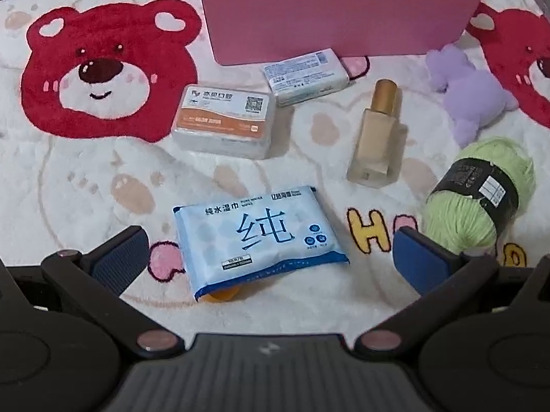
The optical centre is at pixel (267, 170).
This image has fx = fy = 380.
The camera defines the axes x right, y down, z forward. What's the position of the small white-and-blue packet relative to it in metres?
[0.035, -0.069, 0.354]
With axes x right, y down, z forward, give the vector in metres that goes from the camera to the blue wet-wipe pack.
[-0.007, 0.061, 0.271]
With axes x right, y down, z forward, give the vector in metres that goes from the camera to the orange label.
[-0.038, -0.023, 0.319]
